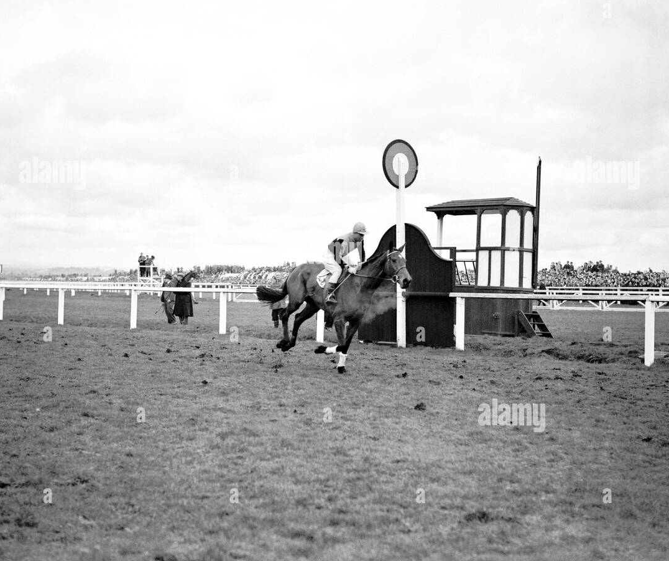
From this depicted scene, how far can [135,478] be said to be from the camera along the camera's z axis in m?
5.35

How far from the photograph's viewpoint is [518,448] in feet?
21.3

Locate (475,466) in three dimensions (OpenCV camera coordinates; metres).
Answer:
(1.18, 1.56, 5.87)

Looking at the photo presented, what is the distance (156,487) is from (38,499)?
806 mm

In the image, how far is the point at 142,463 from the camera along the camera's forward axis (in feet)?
18.9

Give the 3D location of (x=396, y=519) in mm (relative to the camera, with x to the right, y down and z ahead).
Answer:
(395, 1529, 4463)

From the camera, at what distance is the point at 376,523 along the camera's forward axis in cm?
437

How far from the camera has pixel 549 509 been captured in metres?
4.77

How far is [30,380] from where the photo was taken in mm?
9949

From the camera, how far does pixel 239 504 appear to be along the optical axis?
474cm

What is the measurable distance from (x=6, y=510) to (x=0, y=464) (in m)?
1.27

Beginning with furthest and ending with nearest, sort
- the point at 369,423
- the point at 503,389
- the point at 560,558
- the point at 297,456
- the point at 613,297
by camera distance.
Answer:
the point at 613,297 → the point at 503,389 → the point at 369,423 → the point at 297,456 → the point at 560,558

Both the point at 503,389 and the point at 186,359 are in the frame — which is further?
the point at 186,359

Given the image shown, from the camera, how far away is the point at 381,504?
4.79 metres

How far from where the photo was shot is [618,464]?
603cm

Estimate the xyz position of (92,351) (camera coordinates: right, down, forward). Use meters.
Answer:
(-4.71, 1.39, 13.56)

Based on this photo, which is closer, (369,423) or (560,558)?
(560,558)

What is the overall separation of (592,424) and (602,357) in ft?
19.1

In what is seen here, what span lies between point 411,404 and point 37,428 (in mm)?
4266

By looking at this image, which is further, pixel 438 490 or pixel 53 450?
pixel 53 450

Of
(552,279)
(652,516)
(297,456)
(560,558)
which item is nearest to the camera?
(560,558)

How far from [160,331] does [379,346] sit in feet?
21.2

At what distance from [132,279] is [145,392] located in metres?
43.9
